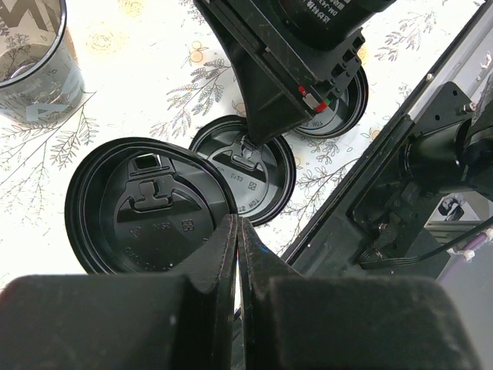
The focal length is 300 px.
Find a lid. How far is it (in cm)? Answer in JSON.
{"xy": [146, 200], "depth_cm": 15.6}
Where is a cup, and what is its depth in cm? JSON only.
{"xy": [41, 82], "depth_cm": 16.4}
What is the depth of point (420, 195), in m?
0.296
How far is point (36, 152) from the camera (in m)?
0.228
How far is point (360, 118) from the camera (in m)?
0.280
